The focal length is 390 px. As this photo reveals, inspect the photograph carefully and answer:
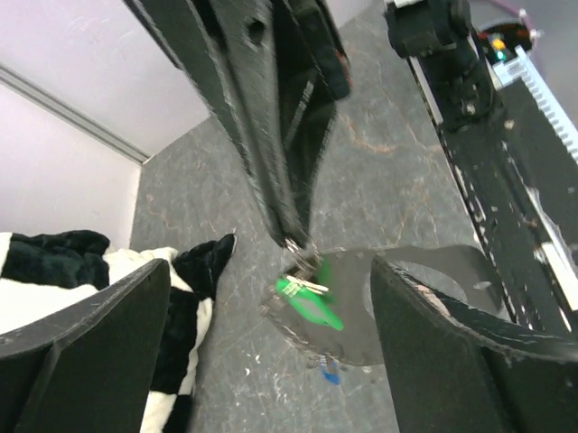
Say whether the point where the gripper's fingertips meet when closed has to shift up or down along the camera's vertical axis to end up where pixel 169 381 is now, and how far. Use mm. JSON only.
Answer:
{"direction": "down", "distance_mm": 204}

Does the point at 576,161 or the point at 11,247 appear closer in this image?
the point at 576,161

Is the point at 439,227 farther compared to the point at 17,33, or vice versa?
the point at 17,33

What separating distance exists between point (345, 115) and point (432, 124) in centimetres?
15.7

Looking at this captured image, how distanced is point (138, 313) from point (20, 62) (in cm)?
97.1

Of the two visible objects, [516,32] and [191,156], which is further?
[191,156]

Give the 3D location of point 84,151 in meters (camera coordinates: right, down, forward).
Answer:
(-0.505, -0.161, 0.938)

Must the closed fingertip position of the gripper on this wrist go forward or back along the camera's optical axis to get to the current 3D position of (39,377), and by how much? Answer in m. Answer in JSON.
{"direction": "back", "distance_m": 0.096}

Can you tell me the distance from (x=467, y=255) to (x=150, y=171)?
80.3 centimetres

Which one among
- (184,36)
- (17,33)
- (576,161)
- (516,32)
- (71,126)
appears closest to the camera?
(184,36)

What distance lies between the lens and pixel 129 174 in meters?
1.032

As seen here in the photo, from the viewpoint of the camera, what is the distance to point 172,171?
928 millimetres

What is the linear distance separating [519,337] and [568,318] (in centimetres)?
37.6

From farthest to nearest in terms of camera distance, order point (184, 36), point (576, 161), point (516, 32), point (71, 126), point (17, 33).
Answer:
point (71, 126)
point (17, 33)
point (516, 32)
point (576, 161)
point (184, 36)

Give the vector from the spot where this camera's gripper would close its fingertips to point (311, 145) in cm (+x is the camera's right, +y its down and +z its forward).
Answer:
(1.8, -5.2, 3.5)

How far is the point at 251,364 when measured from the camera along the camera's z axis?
0.563 m

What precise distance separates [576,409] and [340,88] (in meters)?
0.172

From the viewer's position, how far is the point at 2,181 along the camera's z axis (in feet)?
2.456

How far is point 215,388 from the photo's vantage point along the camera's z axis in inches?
22.98

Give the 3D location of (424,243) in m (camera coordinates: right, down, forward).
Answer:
(0.167, 0.033, 0.488)

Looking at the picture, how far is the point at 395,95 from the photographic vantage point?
61.6 cm

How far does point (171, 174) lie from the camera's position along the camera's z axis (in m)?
0.929

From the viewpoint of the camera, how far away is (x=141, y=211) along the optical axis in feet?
3.079

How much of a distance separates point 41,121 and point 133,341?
97.3 centimetres

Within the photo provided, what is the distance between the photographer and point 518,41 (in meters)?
0.525

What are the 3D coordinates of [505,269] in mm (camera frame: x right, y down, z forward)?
(231, 57, 425)

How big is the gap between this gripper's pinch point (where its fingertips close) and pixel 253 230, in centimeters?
53.3
